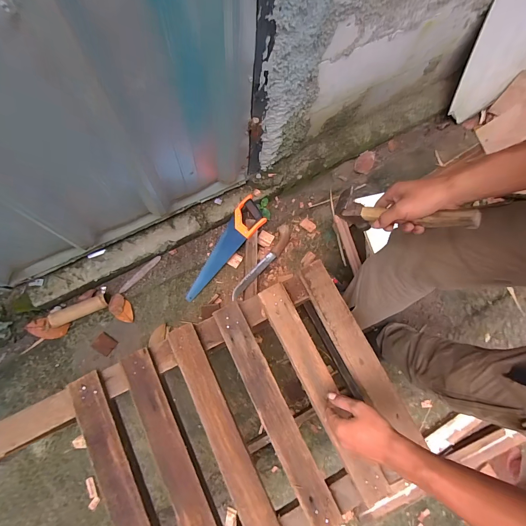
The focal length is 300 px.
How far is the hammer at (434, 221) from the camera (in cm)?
47.9
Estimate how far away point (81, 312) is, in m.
1.01
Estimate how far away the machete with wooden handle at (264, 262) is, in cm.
108.3
